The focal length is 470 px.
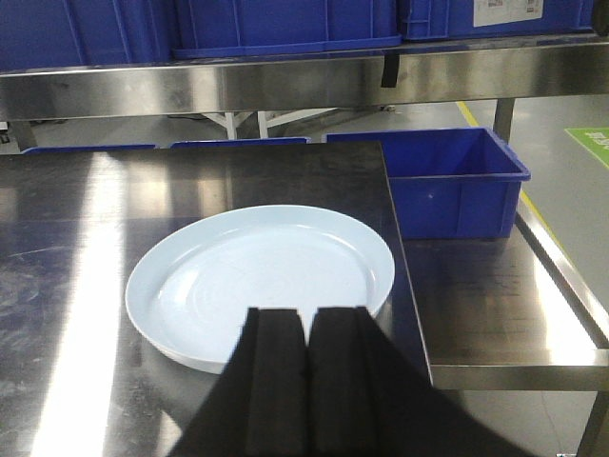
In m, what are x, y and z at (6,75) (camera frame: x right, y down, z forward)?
(-0.380, -0.174, 0.603)

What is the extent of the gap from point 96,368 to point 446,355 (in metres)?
0.639

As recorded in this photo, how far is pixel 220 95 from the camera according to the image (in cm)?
58.8

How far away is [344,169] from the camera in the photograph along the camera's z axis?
1.733 ft

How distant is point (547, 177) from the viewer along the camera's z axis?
2.018 metres

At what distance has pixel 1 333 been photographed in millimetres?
317

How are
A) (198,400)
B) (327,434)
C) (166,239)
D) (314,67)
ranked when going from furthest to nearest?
1. (314,67)
2. (166,239)
3. (198,400)
4. (327,434)

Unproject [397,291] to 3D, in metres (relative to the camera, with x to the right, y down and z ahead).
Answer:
(0.064, 0.056, 0.330)

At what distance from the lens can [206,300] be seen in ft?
1.085

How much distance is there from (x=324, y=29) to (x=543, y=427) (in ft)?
3.089

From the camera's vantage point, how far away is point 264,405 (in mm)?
81

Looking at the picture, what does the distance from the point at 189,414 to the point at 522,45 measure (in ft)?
1.772

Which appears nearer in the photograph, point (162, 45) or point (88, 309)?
point (88, 309)

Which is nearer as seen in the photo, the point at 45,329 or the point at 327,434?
the point at 327,434

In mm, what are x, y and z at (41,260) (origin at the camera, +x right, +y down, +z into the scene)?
(-221, 41, 397)

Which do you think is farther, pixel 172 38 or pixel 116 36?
pixel 172 38

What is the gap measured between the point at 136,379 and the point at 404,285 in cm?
18.5

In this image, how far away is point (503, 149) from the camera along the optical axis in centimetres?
97.6

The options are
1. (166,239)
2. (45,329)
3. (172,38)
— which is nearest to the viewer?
(45,329)

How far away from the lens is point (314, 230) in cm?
39.6

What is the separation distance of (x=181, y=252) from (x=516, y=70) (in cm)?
43.5

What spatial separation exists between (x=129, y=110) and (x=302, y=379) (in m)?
0.587

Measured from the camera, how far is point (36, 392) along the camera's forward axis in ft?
0.891
